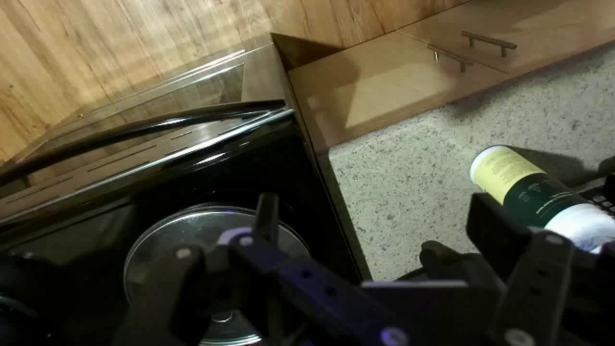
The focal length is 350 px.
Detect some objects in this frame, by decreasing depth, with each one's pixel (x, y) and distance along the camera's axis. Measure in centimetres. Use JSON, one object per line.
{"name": "wooden cabinet", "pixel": [357, 91], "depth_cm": 85.4}
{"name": "wooden cabinet", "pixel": [545, 32], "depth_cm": 74.8}
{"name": "black stove", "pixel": [84, 219], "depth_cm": 53.7}
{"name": "green and yellow canister", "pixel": [532, 197], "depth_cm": 49.5}

